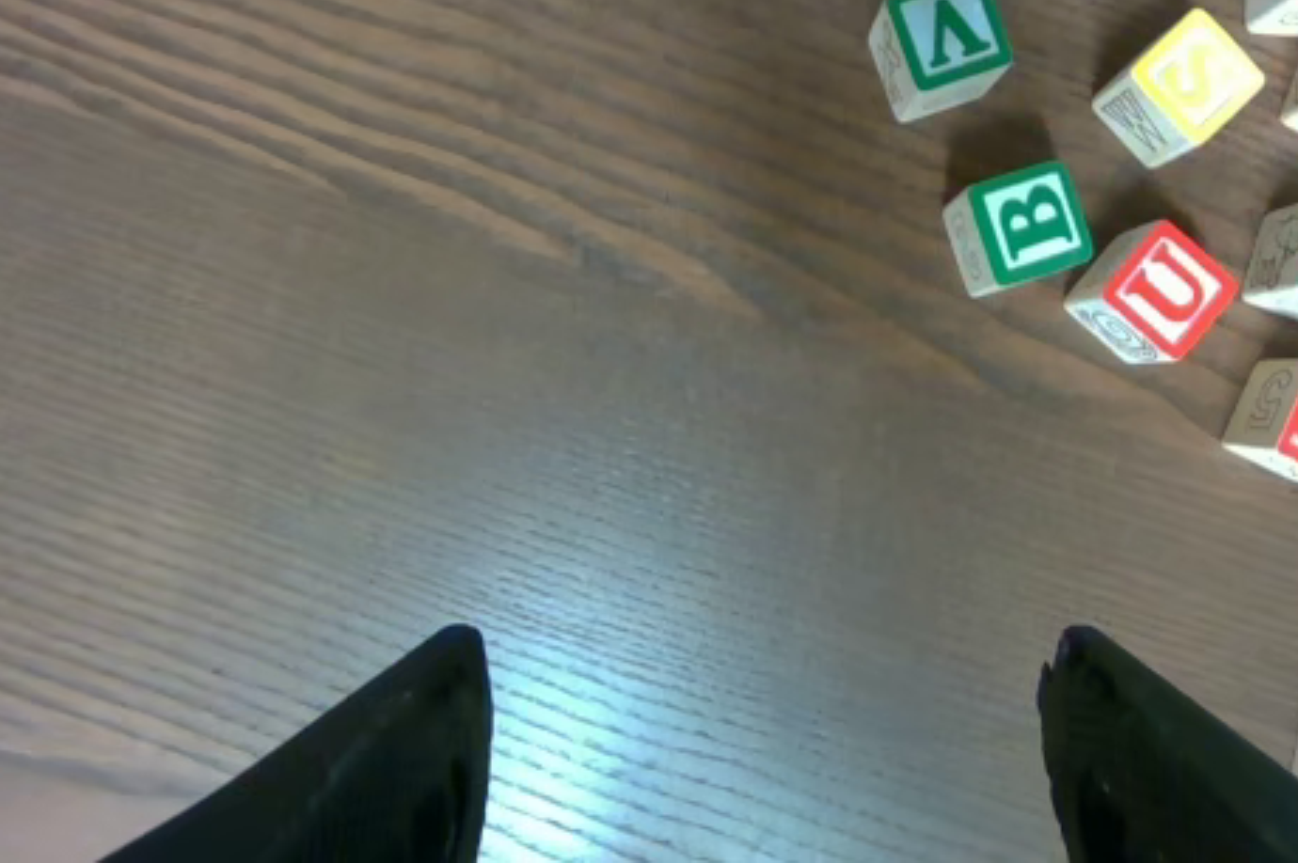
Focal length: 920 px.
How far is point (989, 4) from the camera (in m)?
0.260
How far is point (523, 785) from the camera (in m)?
0.276
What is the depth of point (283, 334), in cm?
27.8
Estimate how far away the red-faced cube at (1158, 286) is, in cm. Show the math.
Real size ≈ 3.7 cm
Opposite edges: (1110, 345), (1195, 244)
Apparent size = sqrt((1195 - 1110)^2 + (345 - 244)^2) = 132 px
Distance from the camera = focal length * real size / apparent size = 920 * 3.7 / 132 = 25.8 cm
